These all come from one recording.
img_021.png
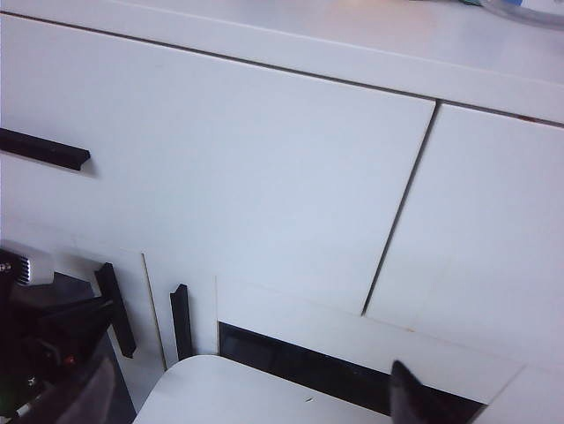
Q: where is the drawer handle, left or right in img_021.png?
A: left
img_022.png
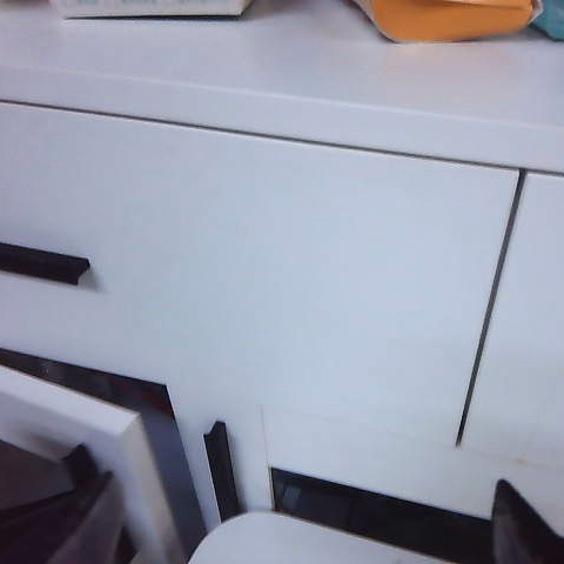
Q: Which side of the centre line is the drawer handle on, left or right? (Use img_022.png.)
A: left
